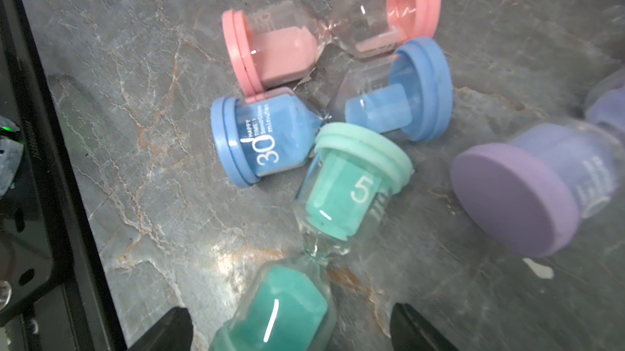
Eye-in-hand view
- How far left or right should I steer the arm to line up with the teal hourglass at 288,319?
- It's 0.2 centimeters to the left.
